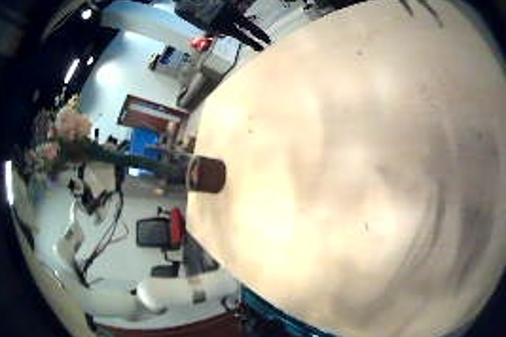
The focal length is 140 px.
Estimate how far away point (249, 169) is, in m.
0.369
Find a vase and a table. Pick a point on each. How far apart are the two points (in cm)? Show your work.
Vase: at (205, 173), depth ≈ 39.5 cm
Table: at (374, 190), depth ≈ 16.8 cm
Gap in the image plane ≈ 32.7 cm
Depth gap = 39.5 − 16.8 = 22.7 cm
Straight-line distance = √(gap in the image plane² + depth gap²) = √(32.7² + 22.7²) = 39.8 cm
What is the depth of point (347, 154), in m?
0.205
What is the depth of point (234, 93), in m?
0.523
